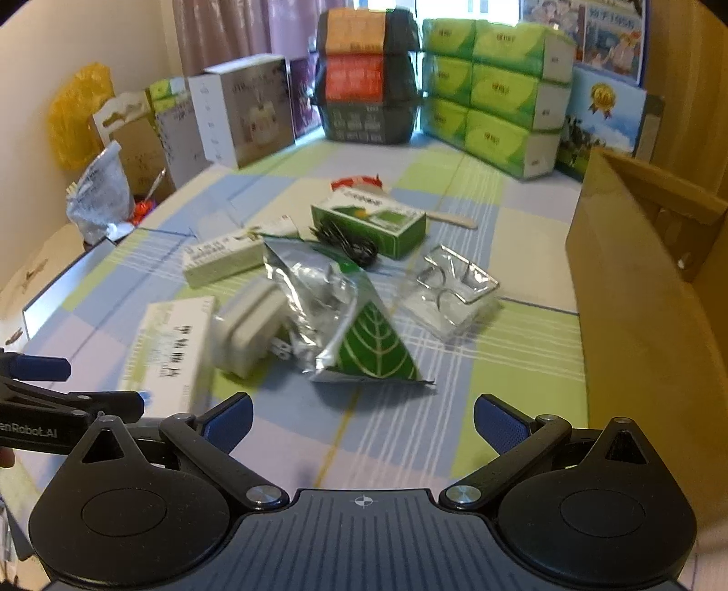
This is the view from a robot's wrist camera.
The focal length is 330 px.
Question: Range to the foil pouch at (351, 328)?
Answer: 22.2 cm

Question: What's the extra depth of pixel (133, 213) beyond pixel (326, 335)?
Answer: 71.0 cm

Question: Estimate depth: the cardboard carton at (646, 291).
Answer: 14.9 cm

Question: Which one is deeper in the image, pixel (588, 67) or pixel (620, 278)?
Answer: Pixel (588, 67)

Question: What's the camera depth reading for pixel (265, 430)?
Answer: 21.8 cm

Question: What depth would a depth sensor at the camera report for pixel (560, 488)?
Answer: 5.3 cm

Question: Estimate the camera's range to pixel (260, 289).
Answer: 23.0 cm

